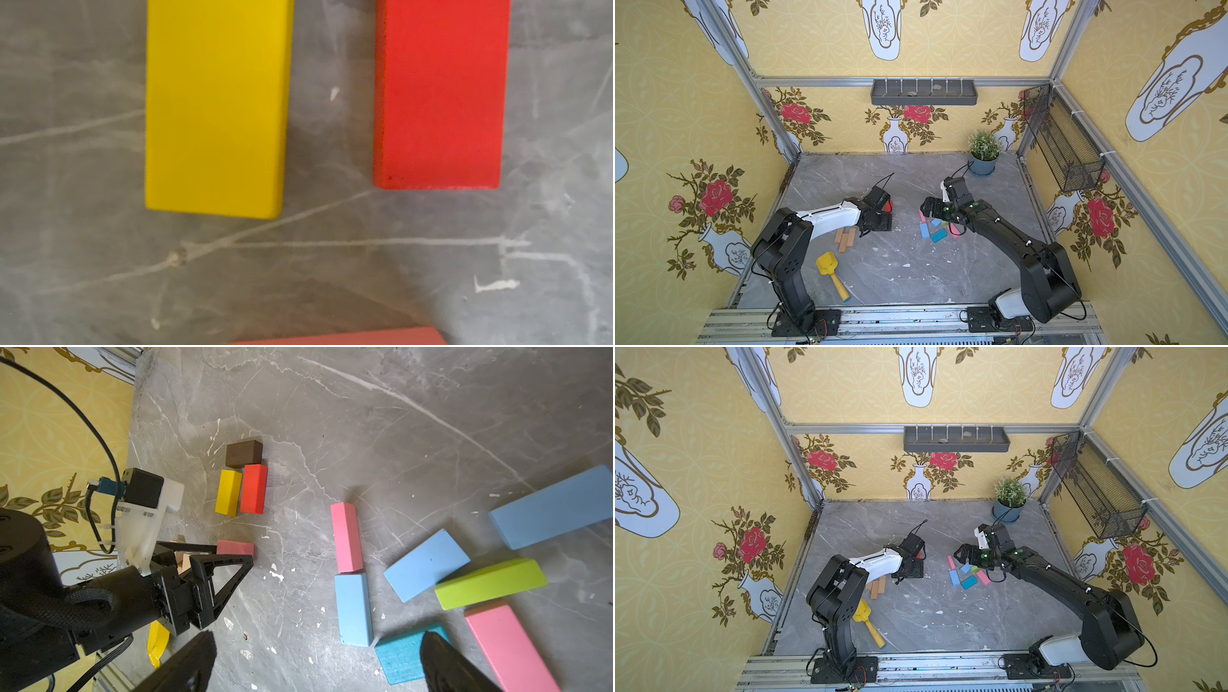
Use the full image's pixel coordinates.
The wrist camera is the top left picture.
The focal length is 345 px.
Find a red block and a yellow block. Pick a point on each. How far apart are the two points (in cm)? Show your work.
Red block: at (442, 54), depth ≈ 7.9 cm
Yellow block: at (217, 68), depth ≈ 7.6 cm
Gap across the image ≈ 5.1 cm
Depth gap = 7.9 - 7.6 = 0.3 cm
Straight-line distance = sqrt(gap across the image^2 + depth gap^2) = sqrt(5.1^2 + 0.3^2) = 5.1 cm
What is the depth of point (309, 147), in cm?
9.3
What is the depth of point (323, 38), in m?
0.09
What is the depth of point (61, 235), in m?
0.09
